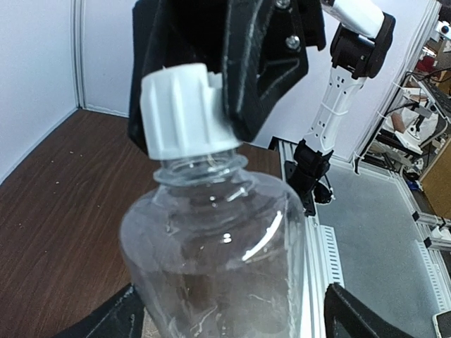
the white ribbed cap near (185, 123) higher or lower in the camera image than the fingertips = higher
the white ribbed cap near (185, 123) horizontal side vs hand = left
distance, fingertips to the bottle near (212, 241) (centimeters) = 4.3
